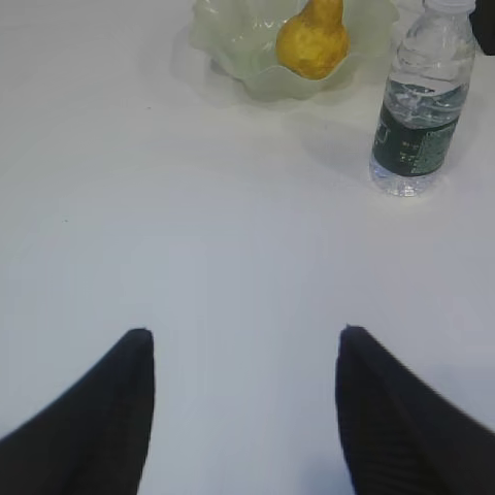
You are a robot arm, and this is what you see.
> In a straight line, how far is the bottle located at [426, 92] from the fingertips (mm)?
294 mm
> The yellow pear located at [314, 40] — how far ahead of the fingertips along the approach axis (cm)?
42.2 cm
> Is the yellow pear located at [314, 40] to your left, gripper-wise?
No
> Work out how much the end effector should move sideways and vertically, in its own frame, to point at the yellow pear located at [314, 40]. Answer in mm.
Right by 71 mm; up by 68 mm
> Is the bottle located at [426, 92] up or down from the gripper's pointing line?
Up
